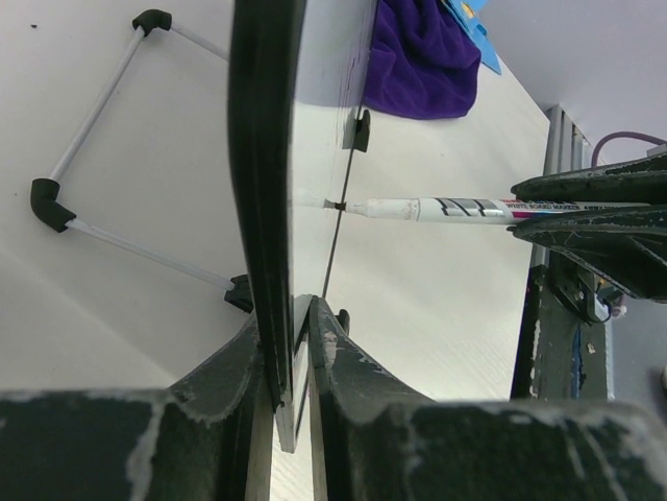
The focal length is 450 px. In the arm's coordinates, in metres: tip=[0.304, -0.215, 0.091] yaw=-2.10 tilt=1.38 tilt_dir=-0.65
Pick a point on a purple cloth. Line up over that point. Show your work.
Purple cloth: pixel (426, 54)
Where the gripper would land: (193, 362)
Gap right in the image ≈ 0.193 m
Gap up in the image ≈ 0.308 m
Image right, in the arm's axes = (cos(yaw), sin(yaw)) = (cos(-2.10), sin(-2.10)) = (-0.505, -0.863)
Image up, in the arm's axes = (-sin(yaw), cos(yaw)) = (0.863, -0.505)
Move = gap right × image right + gap up × image up = 0.193 × (-0.505, -0.863) + 0.308 × (0.863, -0.505) = (0.168, -0.322) m
New position = tip + move = (0.304, -0.215) + (0.168, -0.322) = (0.472, -0.537) m
Length of the move = √(0.168² + (-0.322)²) = 0.363 m
Already lined up (within 0.02 m)? 0.363 ≥ 0.02, so no
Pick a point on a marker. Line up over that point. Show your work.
Marker: pixel (478, 211)
Where the gripper would land: (193, 362)
Gap right in the image ≈ 0.068 m
Gap up in the image ≈ 0.042 m
Image right, in the arm's axes = (cos(yaw), sin(yaw)) = (cos(-2.10), sin(-2.10)) = (-0.505, -0.863)
Image up, in the arm's axes = (-sin(yaw), cos(yaw)) = (0.863, -0.505)
Move = gap right × image right + gap up × image up = 0.068 × (-0.505, -0.863) + 0.042 × (0.863, -0.505) = (0.002, -0.080) m
New position = tip + move = (0.304, -0.215) + (0.002, -0.080) = (0.306, -0.295) m
Length of the move = √(0.002² + (-0.080)²) = 0.080 m
Already lined up (within 0.02 m)? 0.080 ≥ 0.02, so no
